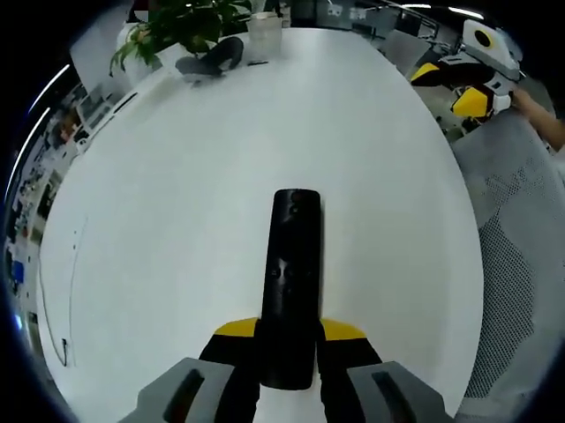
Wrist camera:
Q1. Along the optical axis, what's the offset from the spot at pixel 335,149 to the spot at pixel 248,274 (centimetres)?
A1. -4.5 centimetres.

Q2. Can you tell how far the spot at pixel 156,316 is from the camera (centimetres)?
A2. 12.2 centimetres.

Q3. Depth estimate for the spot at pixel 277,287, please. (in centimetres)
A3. 11.1 centimetres.

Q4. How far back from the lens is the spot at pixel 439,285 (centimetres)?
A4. 12.5 centimetres.

